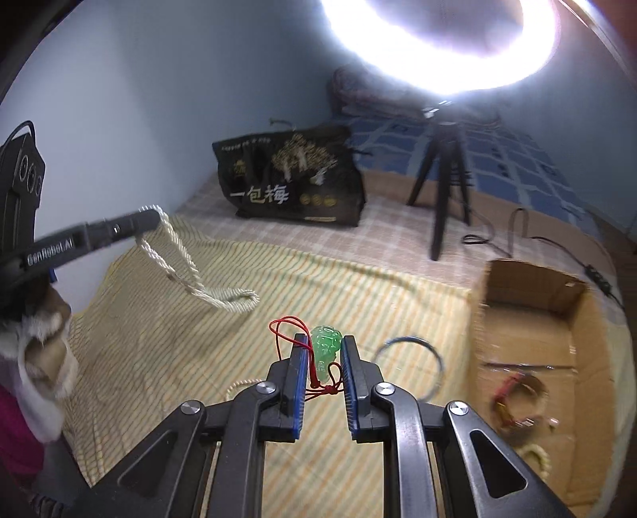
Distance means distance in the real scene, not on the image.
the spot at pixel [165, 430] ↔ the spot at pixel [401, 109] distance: 1.110 m
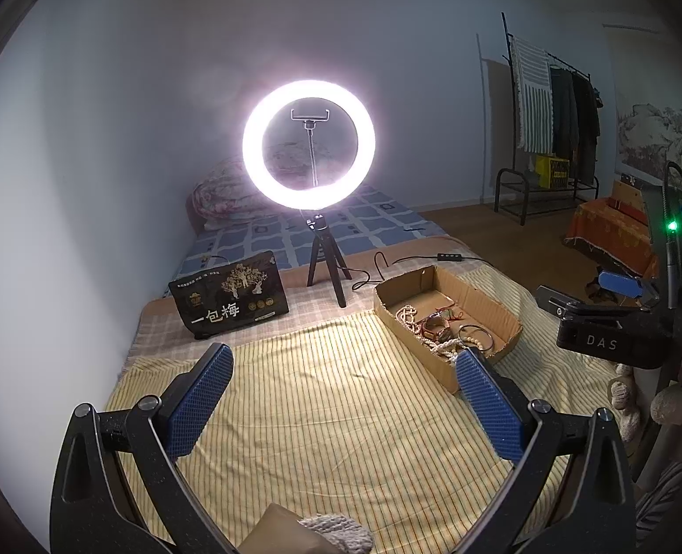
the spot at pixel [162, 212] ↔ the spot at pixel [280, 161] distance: 0.576 m
